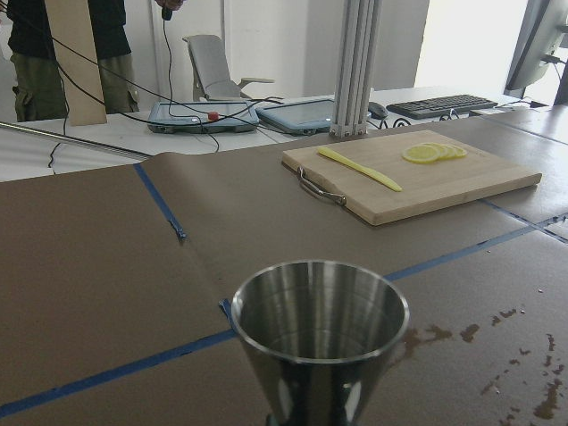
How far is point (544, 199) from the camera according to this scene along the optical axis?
0.589 metres

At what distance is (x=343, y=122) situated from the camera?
0.768 m

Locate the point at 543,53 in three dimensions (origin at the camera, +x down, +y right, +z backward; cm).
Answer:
(-45.6, 73.9, -118.0)

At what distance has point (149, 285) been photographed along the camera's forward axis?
385 millimetres

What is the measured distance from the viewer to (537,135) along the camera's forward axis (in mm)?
873

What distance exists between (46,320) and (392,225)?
0.372 metres

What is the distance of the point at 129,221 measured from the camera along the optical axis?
0.485 metres

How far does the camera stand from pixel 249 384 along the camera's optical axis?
0.293m

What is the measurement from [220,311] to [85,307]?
11.5cm

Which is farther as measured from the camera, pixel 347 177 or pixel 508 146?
pixel 508 146

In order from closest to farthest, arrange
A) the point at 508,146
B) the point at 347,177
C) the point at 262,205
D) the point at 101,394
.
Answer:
the point at 101,394
the point at 262,205
the point at 347,177
the point at 508,146

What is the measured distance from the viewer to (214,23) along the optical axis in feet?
8.072

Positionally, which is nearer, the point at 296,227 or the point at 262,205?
the point at 296,227

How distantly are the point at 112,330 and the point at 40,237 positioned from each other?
18.4 centimetres

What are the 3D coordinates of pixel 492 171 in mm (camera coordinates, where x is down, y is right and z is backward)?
(-64, 316, -631)

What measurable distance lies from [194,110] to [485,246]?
0.864 m

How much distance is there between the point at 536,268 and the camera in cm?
43.6

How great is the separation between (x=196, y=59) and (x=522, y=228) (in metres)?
1.860

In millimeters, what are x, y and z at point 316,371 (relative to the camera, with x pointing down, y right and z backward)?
(60, 12, -156)

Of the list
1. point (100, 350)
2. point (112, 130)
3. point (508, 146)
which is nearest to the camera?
point (100, 350)

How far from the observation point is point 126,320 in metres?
0.344

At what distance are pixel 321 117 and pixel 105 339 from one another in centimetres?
97.9
